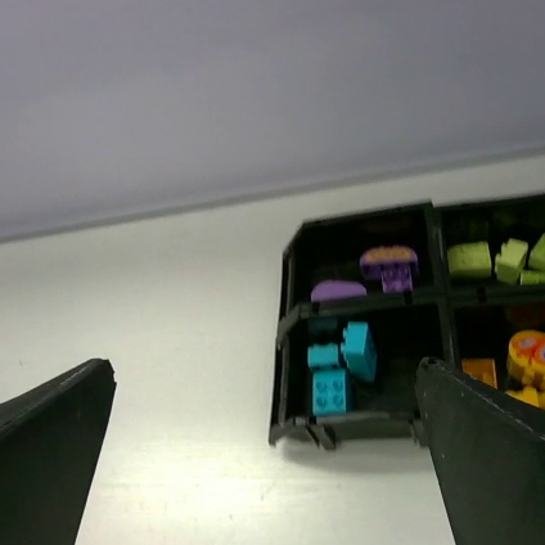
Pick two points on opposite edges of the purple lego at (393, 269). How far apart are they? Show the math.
Physical span ≈ 6.0 cm
Edges: (361, 269), (417, 269)
Span in the image = 417 − 361 = 56 px
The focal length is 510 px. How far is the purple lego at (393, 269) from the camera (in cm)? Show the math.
Distance = focal length × physical span / span in the image = 510 × 6.0 / 56 = 54.6 cm
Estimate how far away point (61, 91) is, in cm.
63.9
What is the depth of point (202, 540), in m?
0.482
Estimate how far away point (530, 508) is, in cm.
8.4
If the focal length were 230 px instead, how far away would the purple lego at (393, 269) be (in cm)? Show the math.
Distance = focal length × physical span / span in the image = 230 × 6.0 / 56 = 24.6 cm
